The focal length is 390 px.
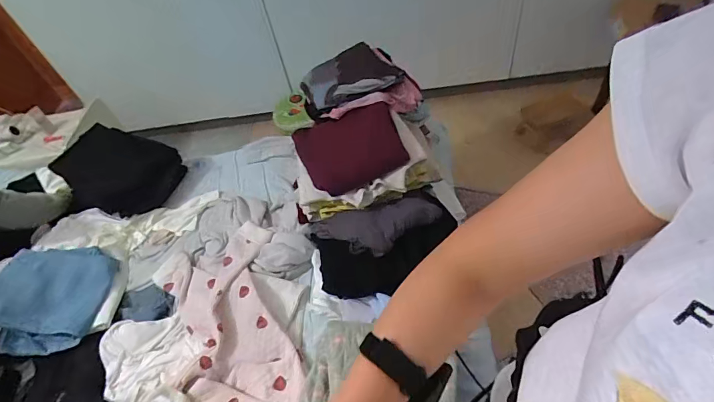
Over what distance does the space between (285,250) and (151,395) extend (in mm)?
466

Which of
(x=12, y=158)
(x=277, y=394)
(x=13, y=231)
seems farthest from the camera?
(x=12, y=158)

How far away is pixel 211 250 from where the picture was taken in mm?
1185

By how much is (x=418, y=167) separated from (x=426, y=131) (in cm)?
28.7

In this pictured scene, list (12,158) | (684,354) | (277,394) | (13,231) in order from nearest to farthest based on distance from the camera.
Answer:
(684,354) < (277,394) < (13,231) < (12,158)

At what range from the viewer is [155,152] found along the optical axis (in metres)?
1.336

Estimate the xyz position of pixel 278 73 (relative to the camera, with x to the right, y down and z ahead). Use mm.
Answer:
(-339, -550, 1668)

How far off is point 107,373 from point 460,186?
1.424 m

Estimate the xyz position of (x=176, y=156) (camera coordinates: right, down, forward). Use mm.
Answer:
(-645, -160, 1371)

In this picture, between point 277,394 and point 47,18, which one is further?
point 47,18

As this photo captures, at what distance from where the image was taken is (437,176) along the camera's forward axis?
1.120 metres

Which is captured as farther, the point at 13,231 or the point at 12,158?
the point at 12,158

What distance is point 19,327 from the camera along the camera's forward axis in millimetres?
969

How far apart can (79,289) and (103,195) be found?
372mm

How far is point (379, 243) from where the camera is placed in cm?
95.6

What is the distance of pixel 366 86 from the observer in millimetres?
1062

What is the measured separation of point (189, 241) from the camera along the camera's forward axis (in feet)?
4.007

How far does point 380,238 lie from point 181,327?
60.5cm

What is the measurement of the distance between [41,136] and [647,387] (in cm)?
194.1

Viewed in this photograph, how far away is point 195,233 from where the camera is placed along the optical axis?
1.234 m

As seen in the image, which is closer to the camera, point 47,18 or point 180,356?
point 180,356

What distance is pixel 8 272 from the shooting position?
3.290 ft

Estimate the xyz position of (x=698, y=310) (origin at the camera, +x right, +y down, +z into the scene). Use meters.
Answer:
(0.159, 0.051, 0.187)
